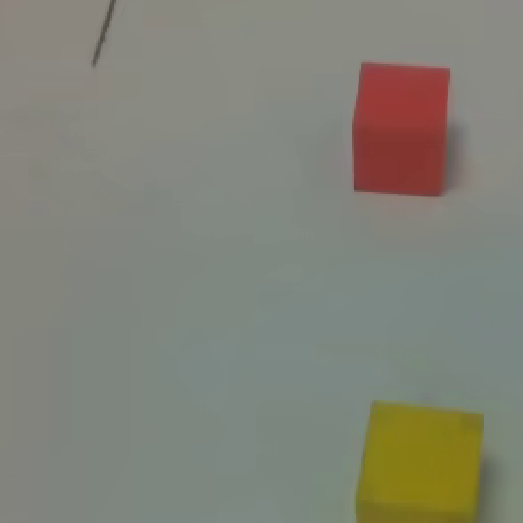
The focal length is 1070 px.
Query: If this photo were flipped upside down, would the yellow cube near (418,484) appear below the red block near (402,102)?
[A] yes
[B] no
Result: B
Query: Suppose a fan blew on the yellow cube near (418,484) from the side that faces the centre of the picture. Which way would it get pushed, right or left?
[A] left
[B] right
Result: B
